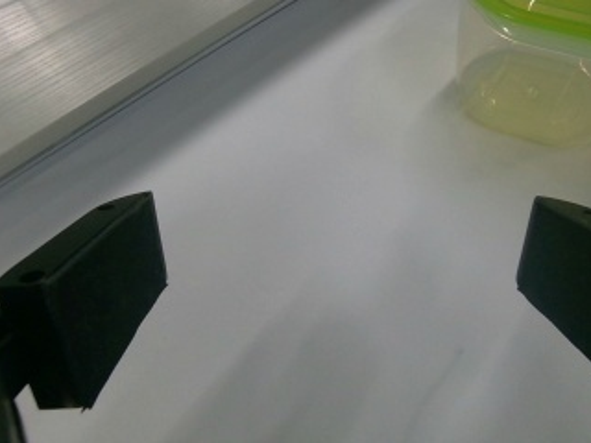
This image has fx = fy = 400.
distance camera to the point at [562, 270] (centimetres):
8.1
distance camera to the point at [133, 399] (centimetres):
13.4
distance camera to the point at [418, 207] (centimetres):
16.6
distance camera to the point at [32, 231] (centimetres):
17.5
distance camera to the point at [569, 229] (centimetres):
7.8
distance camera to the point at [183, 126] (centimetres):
20.3
